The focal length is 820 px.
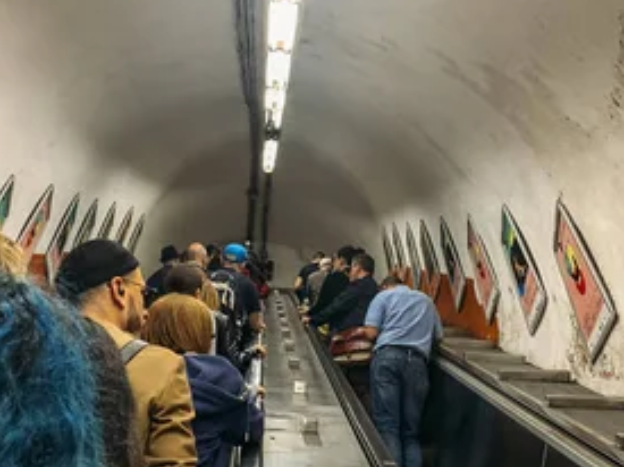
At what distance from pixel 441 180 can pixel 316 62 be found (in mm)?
2116

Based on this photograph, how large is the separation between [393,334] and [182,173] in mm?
7229

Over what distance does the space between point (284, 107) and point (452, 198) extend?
7.22 ft

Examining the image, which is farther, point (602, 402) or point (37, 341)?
point (602, 402)

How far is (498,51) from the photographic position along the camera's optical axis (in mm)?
4725

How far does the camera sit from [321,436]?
15.3ft

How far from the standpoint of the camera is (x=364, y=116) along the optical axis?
27.3ft

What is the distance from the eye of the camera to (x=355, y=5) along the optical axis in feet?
17.3

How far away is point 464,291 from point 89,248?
7.68m

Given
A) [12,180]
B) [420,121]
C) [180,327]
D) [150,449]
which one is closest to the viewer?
[150,449]

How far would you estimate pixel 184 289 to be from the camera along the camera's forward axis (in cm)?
384

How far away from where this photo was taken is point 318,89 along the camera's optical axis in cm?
801

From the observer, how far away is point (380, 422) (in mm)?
6221

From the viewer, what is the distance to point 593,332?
549 centimetres

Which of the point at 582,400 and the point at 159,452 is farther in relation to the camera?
the point at 582,400

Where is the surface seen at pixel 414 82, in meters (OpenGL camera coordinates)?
(0.78, 1.14, -6.32)

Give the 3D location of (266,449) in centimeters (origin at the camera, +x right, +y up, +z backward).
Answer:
(-24, -115, -430)

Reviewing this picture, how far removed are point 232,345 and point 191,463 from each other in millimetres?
3474

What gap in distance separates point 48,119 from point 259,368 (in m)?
2.62

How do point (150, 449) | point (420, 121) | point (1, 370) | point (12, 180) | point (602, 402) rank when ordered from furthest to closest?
point (420, 121), point (12, 180), point (602, 402), point (150, 449), point (1, 370)

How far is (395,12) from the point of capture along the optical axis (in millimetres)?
5080

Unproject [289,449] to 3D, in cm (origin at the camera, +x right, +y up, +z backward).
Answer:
(-12, -116, -434)

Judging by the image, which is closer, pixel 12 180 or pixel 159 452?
pixel 159 452
